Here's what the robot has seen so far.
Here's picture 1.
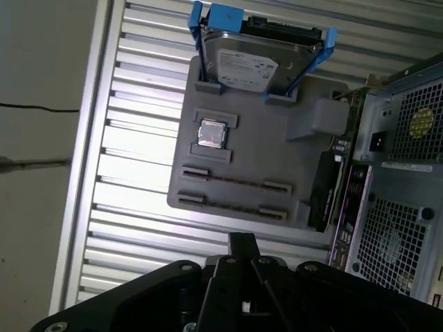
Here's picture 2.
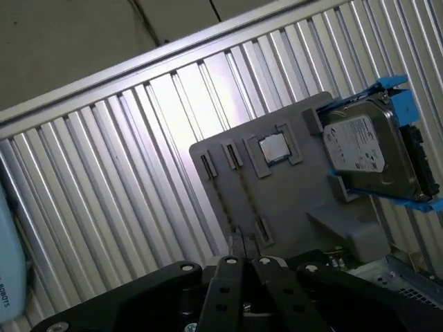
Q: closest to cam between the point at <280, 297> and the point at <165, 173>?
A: The point at <280, 297>
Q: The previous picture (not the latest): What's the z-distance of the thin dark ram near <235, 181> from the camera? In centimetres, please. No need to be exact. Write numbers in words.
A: Thirty-six centimetres
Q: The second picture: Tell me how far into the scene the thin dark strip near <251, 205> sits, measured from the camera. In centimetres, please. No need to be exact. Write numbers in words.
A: Thirty-seven centimetres
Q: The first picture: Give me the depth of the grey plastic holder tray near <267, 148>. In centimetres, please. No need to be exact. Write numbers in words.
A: Thirty-seven centimetres
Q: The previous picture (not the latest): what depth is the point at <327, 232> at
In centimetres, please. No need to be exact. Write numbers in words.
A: Thirty-eight centimetres
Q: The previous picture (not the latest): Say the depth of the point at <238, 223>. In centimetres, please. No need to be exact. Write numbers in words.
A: Thirty-eight centimetres
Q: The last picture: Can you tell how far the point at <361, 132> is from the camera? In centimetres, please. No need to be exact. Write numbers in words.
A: Twenty-seven centimetres
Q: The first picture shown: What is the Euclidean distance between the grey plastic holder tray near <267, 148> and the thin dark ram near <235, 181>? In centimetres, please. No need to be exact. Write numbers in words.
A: Six centimetres
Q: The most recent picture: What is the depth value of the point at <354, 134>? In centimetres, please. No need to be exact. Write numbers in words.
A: Twenty-eight centimetres
